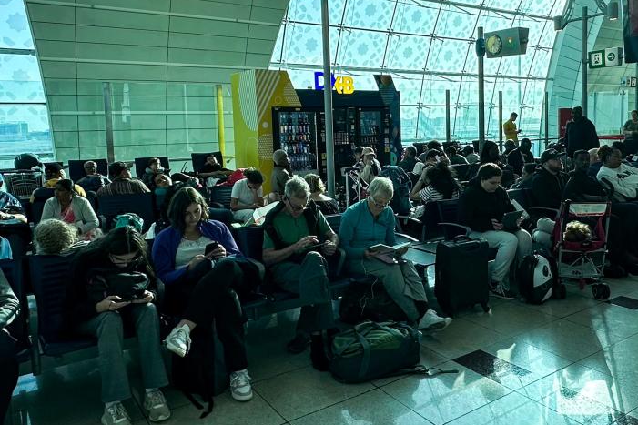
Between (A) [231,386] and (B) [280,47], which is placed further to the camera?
(B) [280,47]

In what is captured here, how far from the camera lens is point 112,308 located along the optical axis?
123 inches

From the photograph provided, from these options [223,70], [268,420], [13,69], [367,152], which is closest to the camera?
[268,420]

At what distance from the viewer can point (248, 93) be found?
12148mm

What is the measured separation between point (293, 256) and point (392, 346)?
103 cm

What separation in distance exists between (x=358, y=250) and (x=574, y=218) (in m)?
2.54

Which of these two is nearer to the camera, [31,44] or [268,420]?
[268,420]

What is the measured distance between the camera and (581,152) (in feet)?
24.7

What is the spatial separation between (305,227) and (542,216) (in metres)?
3.35

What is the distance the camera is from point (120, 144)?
1357 centimetres

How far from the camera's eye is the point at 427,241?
5691mm

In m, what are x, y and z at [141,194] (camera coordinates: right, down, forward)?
(-2.33, -0.26, 6.47)

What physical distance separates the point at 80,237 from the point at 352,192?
267 inches

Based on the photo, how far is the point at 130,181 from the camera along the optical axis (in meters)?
6.48

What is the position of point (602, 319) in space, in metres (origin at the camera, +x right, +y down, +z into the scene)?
(2.51, 0.93, 4.64)

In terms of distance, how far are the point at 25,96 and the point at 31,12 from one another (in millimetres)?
2364

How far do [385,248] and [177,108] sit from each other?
37.5ft

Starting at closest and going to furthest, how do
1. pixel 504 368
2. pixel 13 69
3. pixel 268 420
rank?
pixel 268 420 → pixel 504 368 → pixel 13 69

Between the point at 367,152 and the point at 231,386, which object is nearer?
the point at 231,386

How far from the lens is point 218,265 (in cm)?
342

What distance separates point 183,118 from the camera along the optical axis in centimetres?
1436

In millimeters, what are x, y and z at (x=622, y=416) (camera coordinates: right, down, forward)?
(1773, 1175, 3118)

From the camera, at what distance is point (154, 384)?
10.5ft
